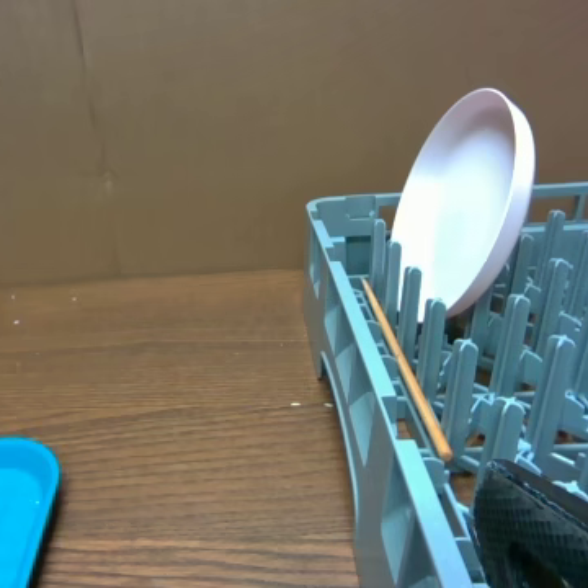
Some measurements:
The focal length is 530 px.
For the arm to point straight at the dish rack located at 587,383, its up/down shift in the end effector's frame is 13.7 cm down.
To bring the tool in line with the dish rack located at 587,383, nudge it right.
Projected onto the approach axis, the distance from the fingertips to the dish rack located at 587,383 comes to 23.4 cm.
